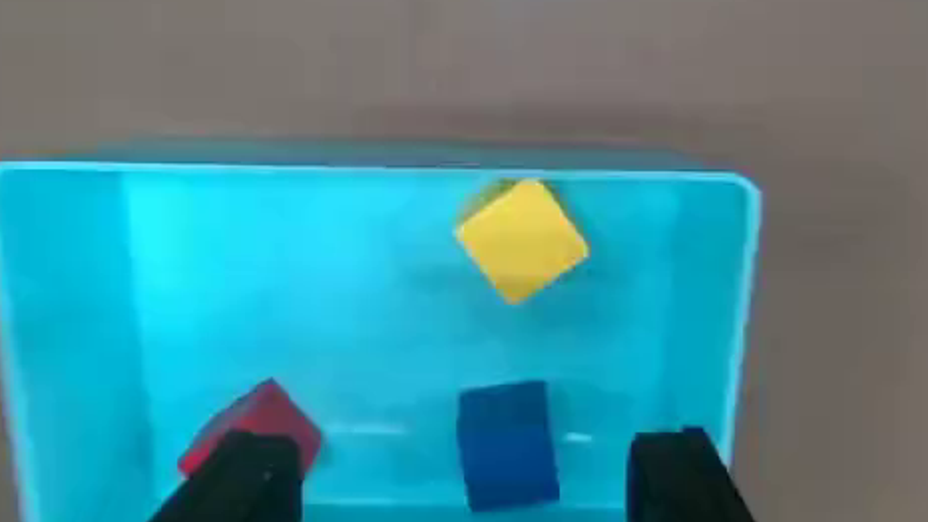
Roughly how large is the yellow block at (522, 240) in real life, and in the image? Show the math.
Actual size: about 5.4 cm
Opposite edges: (488, 192), (551, 281)
Size in the image = sqrt((551 - 488)^2 + (281 - 192)^2) = 109 px
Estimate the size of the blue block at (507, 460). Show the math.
Actual size: about 6.5 cm
Opposite edges: (498, 387), (514, 506)
Size in the image = sqrt((514 - 498)^2 + (506 - 387)^2) = 120 px
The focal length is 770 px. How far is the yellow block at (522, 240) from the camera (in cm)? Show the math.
Distance from the camera = focal length * actual size / size in the image = 770 * 5.4 / 109 = 38.1 cm
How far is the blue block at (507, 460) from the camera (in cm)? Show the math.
Distance from the camera = focal length * actual size / size in the image = 770 * 6.5 / 120 = 41.7 cm
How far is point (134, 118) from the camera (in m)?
0.41
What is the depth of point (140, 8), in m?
0.40
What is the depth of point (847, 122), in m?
0.42
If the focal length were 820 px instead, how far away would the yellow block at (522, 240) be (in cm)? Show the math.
Distance from the camera = focal length * actual size / size in the image = 820 * 5.4 / 109 = 40.6 cm
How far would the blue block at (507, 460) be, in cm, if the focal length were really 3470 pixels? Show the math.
Distance from the camera = focal length * actual size / size in the image = 3470 * 6.5 / 120 = 188.0 cm
